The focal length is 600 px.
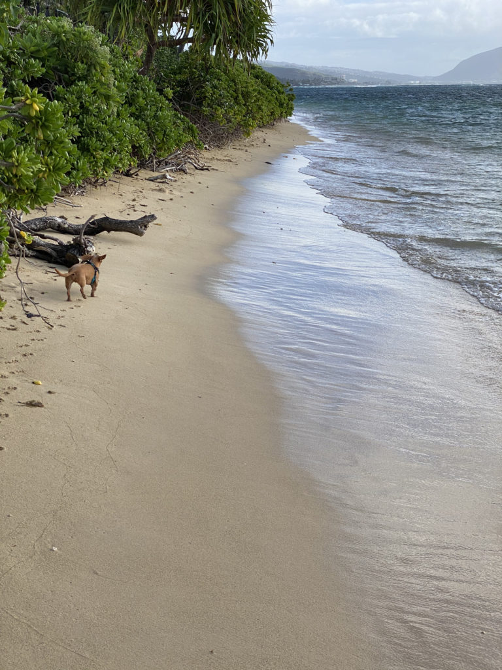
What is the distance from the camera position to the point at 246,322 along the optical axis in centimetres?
534

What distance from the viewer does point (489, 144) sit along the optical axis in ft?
79.2

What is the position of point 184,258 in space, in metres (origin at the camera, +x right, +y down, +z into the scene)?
(-0.77, -0.87, 6.91)

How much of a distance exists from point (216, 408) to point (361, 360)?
1.49 meters

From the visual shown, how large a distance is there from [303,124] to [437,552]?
34.7 m

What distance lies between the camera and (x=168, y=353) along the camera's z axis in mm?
4402

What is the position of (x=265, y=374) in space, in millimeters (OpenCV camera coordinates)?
(107, 287, 4375)

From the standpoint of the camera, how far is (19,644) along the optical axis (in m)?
2.04

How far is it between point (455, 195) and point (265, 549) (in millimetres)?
12092

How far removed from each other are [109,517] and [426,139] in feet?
89.0

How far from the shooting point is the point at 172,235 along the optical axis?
7777 mm

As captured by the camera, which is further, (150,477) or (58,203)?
(58,203)

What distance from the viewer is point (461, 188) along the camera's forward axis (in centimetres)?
1423

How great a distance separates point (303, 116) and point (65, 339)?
43.1 m

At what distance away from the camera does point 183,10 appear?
39.6 ft

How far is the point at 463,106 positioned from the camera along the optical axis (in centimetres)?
4909

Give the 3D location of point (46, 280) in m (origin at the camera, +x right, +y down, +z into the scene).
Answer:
(-1.81, -0.48, 5.36)

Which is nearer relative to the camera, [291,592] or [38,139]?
[291,592]

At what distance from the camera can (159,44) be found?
41.7ft

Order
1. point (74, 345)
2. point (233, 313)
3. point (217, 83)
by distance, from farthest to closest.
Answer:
point (217, 83) > point (233, 313) > point (74, 345)

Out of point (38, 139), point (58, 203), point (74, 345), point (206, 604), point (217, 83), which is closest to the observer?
point (206, 604)

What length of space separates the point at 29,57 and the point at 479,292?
5.86m
